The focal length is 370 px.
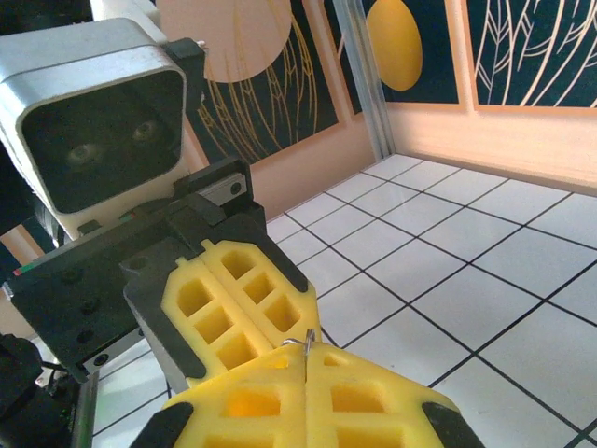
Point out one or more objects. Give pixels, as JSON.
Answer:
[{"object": "keyring", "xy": [309, 340]}]

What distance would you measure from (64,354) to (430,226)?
0.523 m

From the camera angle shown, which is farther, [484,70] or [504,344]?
[484,70]

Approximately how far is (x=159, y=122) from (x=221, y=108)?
66.5cm

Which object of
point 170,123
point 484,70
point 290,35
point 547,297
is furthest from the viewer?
point 290,35

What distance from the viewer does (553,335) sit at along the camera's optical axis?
347mm

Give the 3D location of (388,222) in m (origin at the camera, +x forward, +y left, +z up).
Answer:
(0.616, -0.151, 0.009)

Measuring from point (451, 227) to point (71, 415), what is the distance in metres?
0.578

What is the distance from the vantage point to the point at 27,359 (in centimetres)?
42.7

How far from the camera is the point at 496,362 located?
343 millimetres

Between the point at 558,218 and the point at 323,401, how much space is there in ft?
1.762

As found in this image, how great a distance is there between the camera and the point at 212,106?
72.6cm

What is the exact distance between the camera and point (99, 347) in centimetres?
14.1

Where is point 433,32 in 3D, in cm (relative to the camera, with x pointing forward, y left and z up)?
(62.5, -23.1, 33.5)

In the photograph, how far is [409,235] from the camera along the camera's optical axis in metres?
0.564

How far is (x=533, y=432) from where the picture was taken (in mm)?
285

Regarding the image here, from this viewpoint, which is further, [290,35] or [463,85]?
[290,35]

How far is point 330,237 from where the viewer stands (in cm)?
64.1
